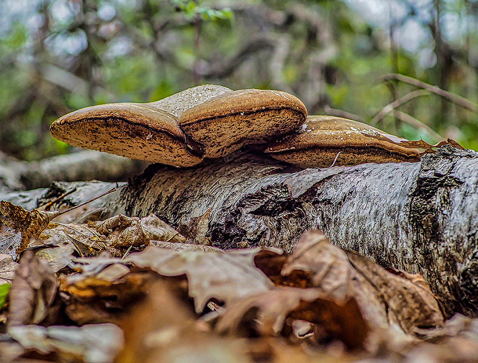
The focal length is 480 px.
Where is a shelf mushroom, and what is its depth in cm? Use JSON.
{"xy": [193, 126], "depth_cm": 33.9}
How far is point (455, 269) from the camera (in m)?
0.24
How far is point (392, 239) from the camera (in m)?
0.27
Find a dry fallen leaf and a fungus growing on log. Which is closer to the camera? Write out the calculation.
Dry fallen leaf: at (362, 284), depth ≈ 21.7 cm
Fungus growing on log: at (336, 141), depth ≈ 35.8 cm
Compare the depths: 21.7 < 35.8
Closer to the camera: dry fallen leaf
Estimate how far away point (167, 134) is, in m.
0.34
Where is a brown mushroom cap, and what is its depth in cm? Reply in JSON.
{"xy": [137, 127], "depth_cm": 33.3}
